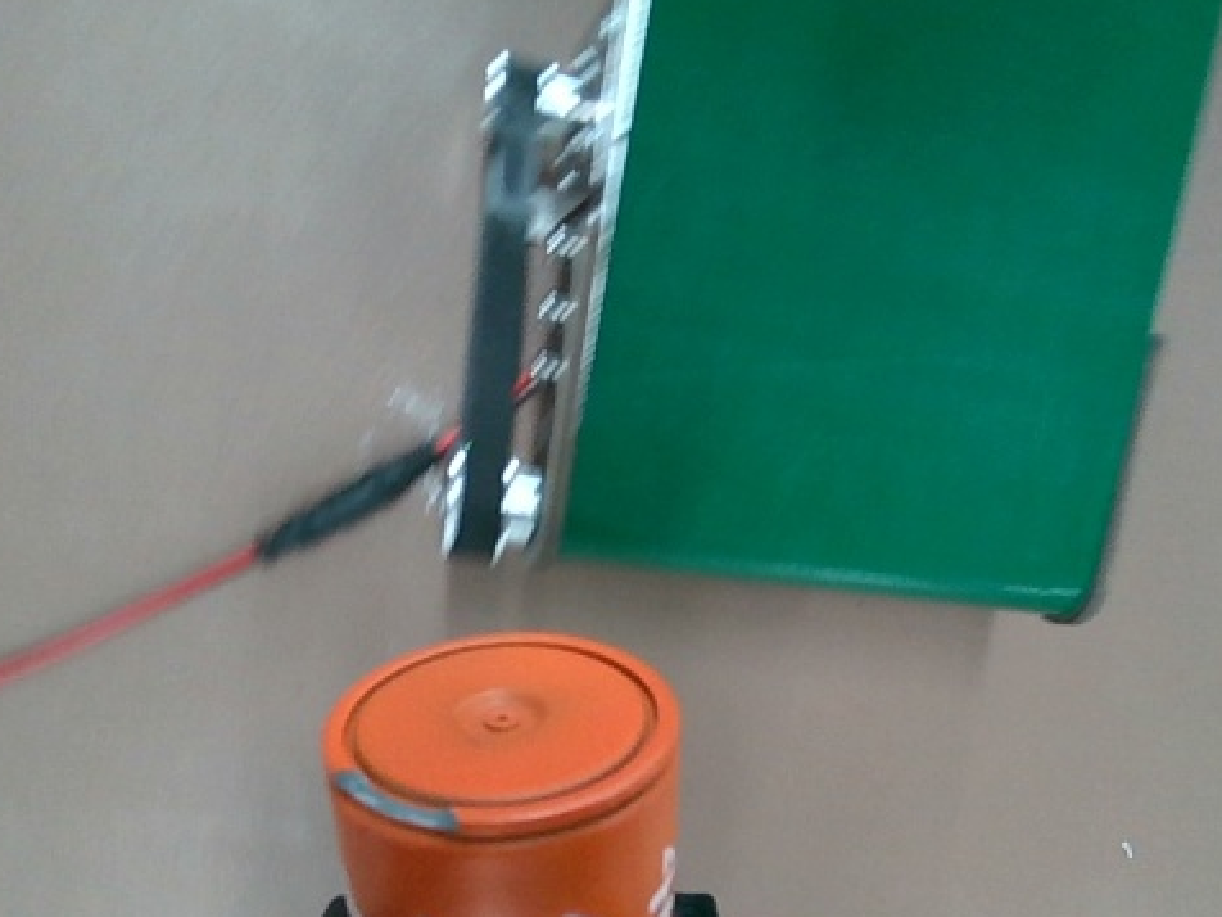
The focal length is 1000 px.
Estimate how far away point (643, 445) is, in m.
0.237
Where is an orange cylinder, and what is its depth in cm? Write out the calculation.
Location: (501, 766)
Edges: (352, 906), (671, 906)
Apparent span = 671 − 352 = 319 px
Real span ≈ 4.0 cm
Depth = focal length × real span / apparent span = 1000 × 4.0 / 319 = 12.5 cm
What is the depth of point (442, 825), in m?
0.109
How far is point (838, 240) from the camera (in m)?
0.237
